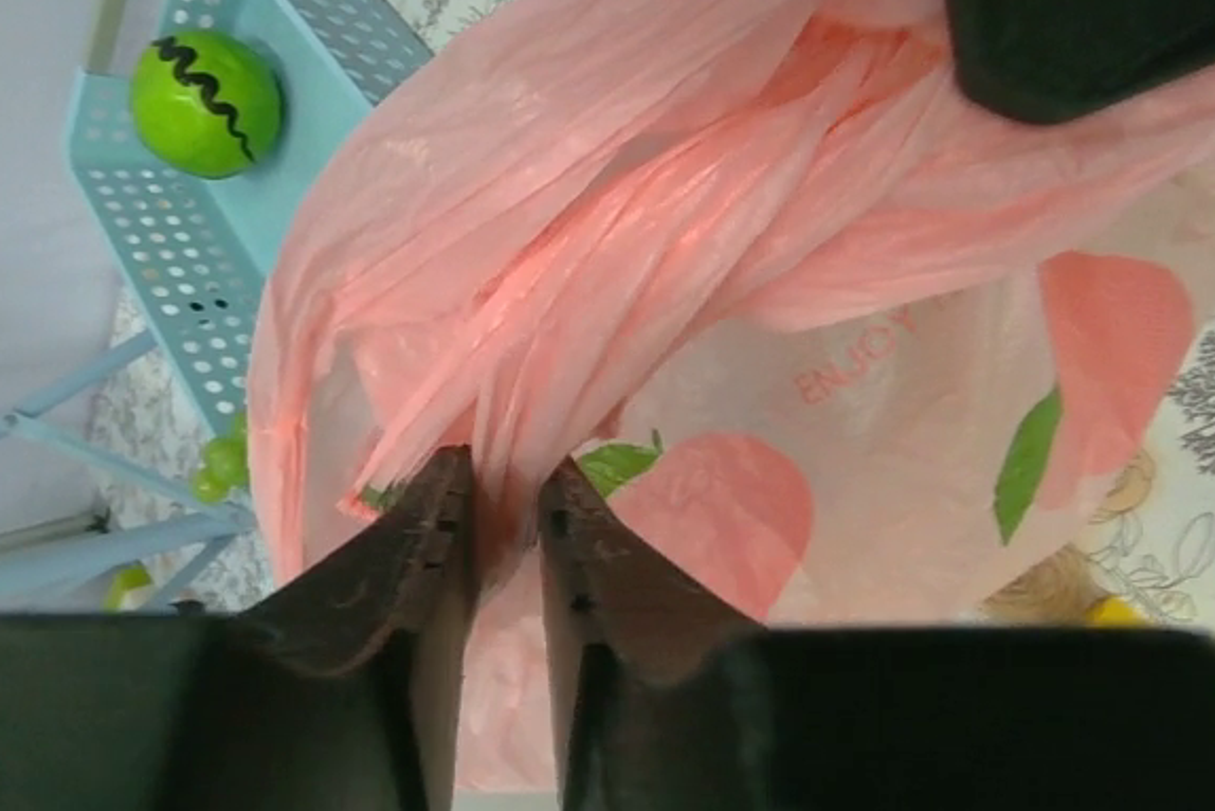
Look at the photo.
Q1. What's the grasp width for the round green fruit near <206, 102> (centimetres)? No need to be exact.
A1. Close to 8 centimetres.

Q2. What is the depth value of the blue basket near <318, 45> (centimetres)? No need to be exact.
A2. Close to 37 centimetres.

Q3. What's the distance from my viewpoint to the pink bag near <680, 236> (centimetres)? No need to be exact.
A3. It's 12 centimetres away.

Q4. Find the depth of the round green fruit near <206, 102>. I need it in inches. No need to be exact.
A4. The round green fruit near <206, 102> sits about 19 inches away.

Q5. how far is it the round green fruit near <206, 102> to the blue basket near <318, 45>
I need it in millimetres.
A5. Somewhere around 137 millimetres.

